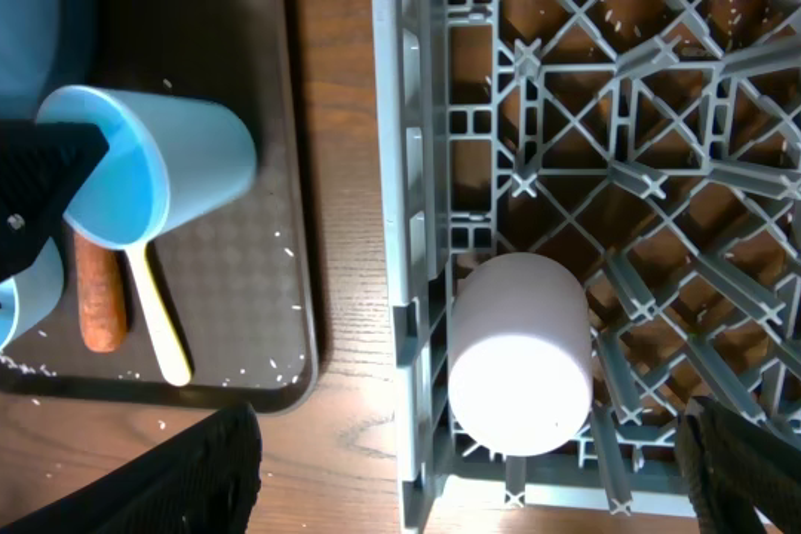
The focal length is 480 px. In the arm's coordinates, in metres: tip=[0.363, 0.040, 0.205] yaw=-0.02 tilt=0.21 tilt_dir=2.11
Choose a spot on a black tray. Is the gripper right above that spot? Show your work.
Black tray: pixel (199, 49)
Where the gripper would land: (497, 256)
Offset right in the image: about -0.185 m
Offset up in the image: about 0.113 m
Image right, in the arm's axes = (cos(yaw), sin(yaw)) = (cos(-0.02), sin(-0.02)) = (1.000, -0.020)
Image up, in the arm's axes = (-sin(yaw), cos(yaw)) = (0.020, 1.000)
Move = offset right * image right + offset up * image up = -0.185 * (1.000, -0.020) + 0.113 * (0.020, 1.000) = (-0.183, 0.117) m
Target = tip + move = (0.363, 0.040) + (-0.183, 0.117) = (0.180, 0.157) m
Distance to move = sqrt((-0.183)^2 + 0.117^2) = 0.217 m
Lined up (within 0.02 m)? 0.217 >= 0.02, so no
